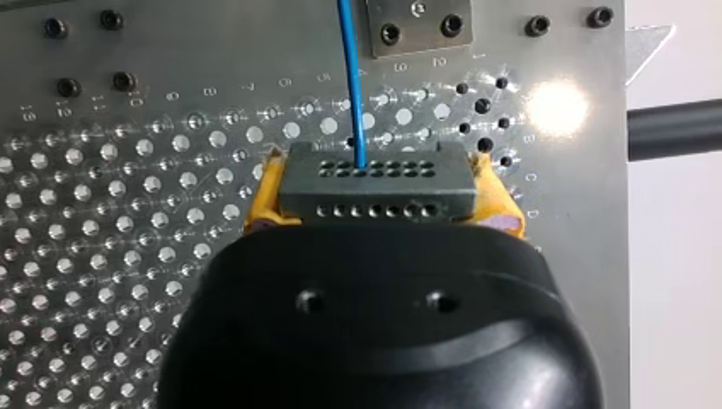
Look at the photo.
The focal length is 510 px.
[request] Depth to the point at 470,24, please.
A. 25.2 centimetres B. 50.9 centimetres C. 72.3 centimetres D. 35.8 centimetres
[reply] A.
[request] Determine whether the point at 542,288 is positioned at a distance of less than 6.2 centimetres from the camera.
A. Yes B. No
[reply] B.
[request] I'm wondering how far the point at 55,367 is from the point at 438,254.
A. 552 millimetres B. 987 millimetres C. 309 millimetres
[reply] C.
